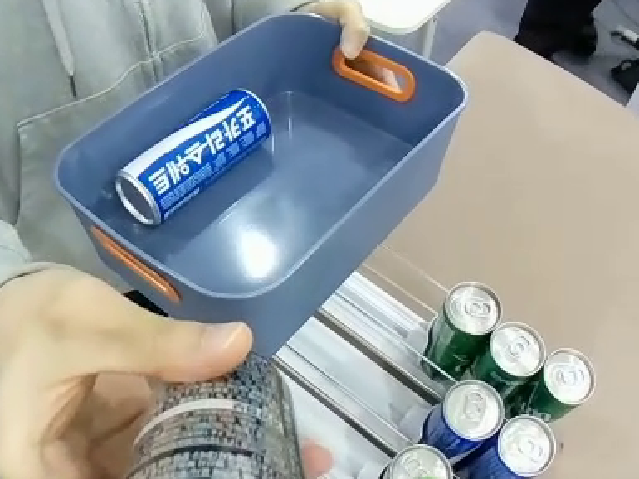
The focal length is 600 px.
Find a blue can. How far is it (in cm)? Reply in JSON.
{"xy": [229, 130], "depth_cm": 45.2}
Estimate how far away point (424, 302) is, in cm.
65.8
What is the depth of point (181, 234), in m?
0.46
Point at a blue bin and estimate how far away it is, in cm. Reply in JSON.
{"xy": [273, 237], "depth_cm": 45.4}
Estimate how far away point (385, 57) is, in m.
0.45
